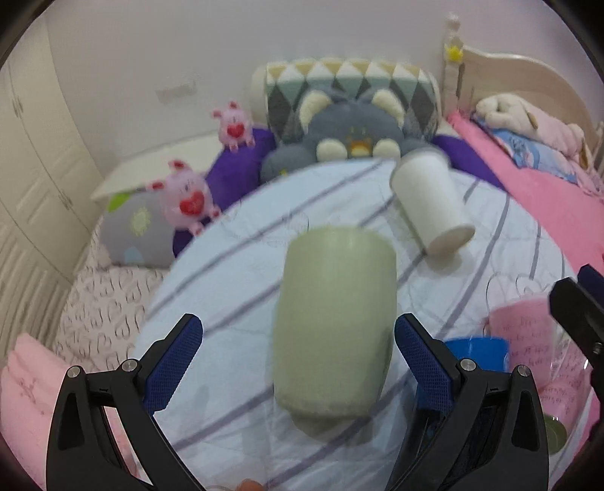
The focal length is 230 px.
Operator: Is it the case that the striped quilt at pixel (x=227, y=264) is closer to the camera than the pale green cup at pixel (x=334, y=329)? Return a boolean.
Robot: false
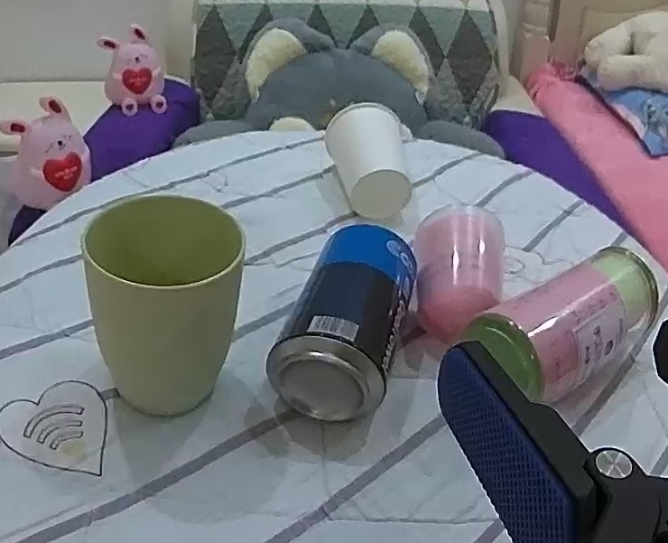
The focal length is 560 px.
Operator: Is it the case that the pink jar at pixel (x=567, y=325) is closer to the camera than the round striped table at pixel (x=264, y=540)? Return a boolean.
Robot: false
